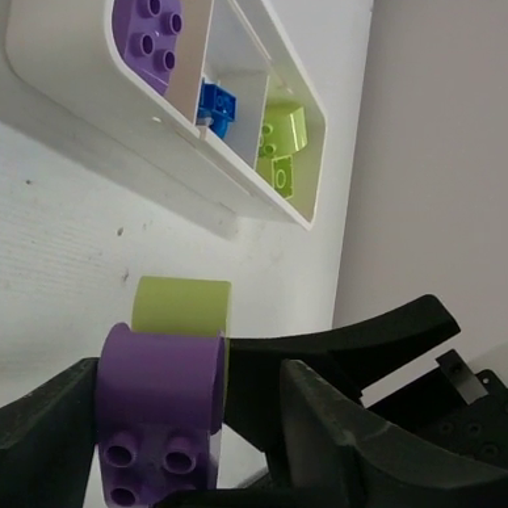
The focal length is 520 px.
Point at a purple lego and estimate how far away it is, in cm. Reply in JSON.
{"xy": [159, 390], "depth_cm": 13.5}
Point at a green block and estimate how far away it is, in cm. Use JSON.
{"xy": [285, 122], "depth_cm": 38.1}
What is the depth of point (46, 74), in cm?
20.1
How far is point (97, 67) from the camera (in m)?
0.182
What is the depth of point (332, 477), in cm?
9.3
